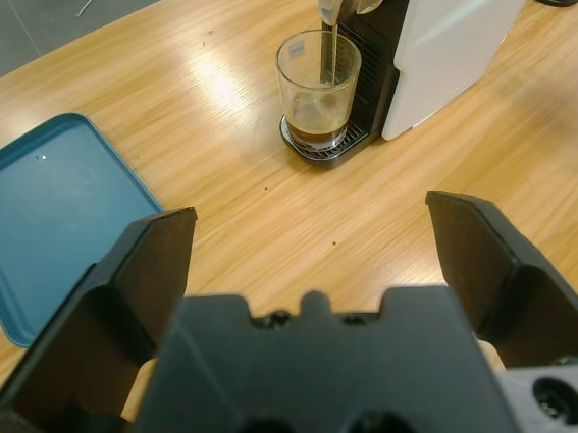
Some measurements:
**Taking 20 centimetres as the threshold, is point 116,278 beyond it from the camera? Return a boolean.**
False

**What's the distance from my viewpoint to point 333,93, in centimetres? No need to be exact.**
25 centimetres.

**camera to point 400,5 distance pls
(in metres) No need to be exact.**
0.22 metres.

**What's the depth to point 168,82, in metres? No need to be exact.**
0.41 metres.

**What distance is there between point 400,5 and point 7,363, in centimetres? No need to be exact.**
44 centimetres.

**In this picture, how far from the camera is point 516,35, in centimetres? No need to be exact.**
43 centimetres.

